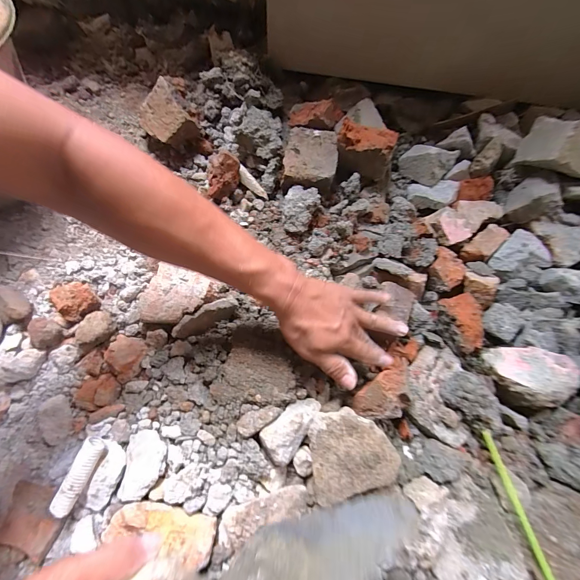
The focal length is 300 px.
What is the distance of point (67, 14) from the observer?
23.31 inches

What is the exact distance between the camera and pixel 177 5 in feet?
1.833

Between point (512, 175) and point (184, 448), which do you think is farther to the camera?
point (512, 175)

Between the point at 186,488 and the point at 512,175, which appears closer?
the point at 186,488

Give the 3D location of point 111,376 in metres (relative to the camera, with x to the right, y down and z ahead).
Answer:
(-0.216, 0.104, 0.369)

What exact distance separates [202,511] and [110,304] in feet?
0.887

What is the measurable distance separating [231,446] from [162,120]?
0.458 metres

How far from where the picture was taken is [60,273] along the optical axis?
430 mm

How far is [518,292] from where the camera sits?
1.344 ft

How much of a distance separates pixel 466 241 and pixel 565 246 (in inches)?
5.02

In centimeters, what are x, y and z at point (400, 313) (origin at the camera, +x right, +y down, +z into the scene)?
(13.8, 3.0, 38.1)

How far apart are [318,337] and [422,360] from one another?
6.49 inches

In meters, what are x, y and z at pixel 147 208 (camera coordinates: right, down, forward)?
(-0.109, -0.062, 0.233)

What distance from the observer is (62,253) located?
17.24 inches

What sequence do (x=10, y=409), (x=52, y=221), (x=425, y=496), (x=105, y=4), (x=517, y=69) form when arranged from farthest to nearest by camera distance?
(x=517, y=69) → (x=105, y=4) → (x=52, y=221) → (x=10, y=409) → (x=425, y=496)

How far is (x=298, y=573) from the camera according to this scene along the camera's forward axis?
220 mm

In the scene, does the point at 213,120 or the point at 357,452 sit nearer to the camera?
the point at 357,452

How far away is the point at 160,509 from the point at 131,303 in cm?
23.7

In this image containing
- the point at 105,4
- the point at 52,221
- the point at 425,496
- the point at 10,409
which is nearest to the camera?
the point at 425,496

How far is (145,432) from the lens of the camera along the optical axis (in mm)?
335

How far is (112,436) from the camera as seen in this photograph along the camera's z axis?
0.333 m

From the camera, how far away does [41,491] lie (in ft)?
1.050

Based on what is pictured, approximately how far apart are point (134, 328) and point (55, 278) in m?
0.149
